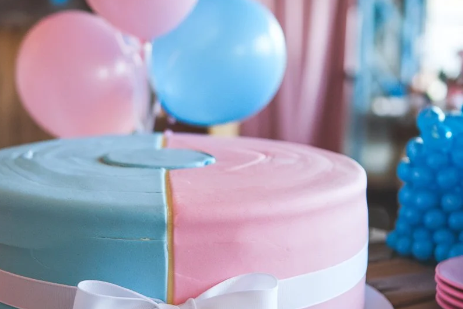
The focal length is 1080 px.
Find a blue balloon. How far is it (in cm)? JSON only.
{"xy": [220, 61], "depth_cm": 192.0}
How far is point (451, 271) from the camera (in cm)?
129.0
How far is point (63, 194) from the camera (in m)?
1.129
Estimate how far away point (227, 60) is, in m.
1.917
